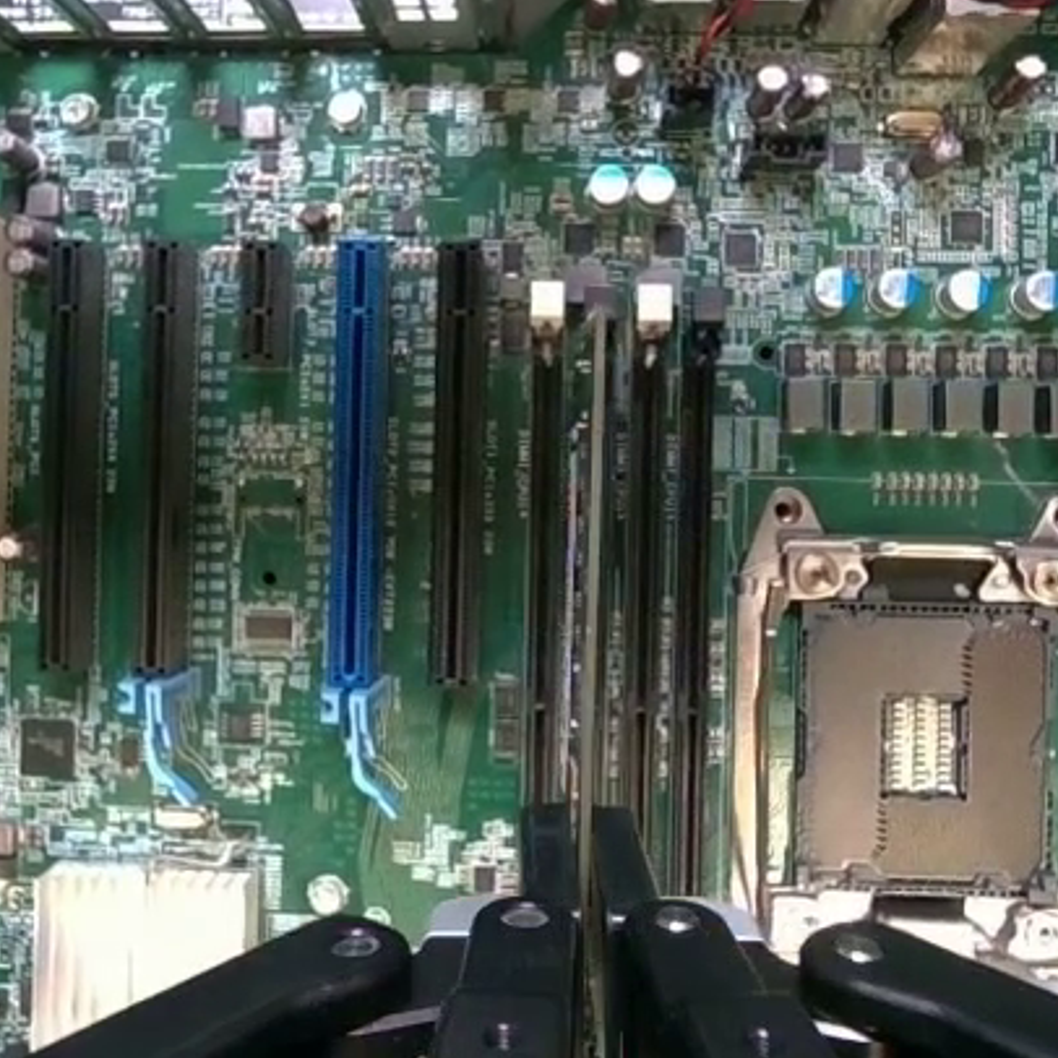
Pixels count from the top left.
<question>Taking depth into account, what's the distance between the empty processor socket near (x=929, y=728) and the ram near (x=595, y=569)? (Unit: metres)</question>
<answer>It's about 0.075 metres.</answer>
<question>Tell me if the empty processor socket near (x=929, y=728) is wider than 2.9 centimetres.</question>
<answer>yes</answer>
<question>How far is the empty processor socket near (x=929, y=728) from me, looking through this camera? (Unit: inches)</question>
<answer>The depth is 8.2 inches.</answer>
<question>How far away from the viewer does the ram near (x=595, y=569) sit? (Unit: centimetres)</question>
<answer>It's roughly 20.9 centimetres from the lens.</answer>
